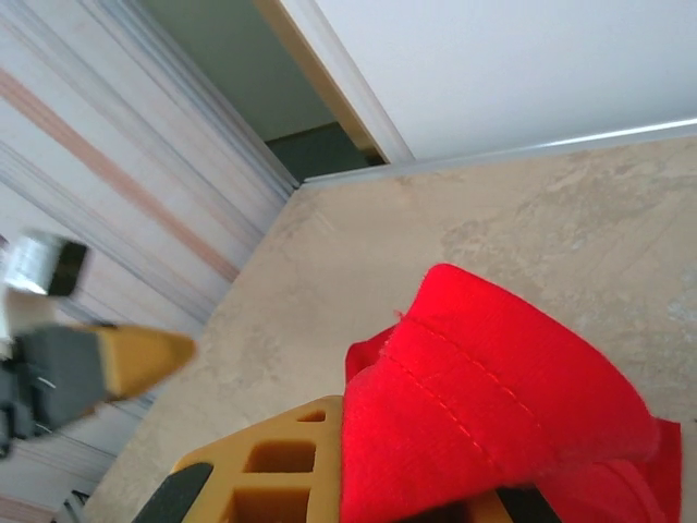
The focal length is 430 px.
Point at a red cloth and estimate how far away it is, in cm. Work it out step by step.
Position in the image: (477, 397)
Edges: (345, 393), (636, 393)
Size in the image = 636 - 345 = 291 px
Physical size ≈ 4.9 cm
Distance = focal length · physical size / size in the image = 430 · 4.9 / 291 = 7.2 cm
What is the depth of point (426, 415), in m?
0.065
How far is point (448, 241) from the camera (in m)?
0.587
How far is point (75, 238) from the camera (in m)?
0.730
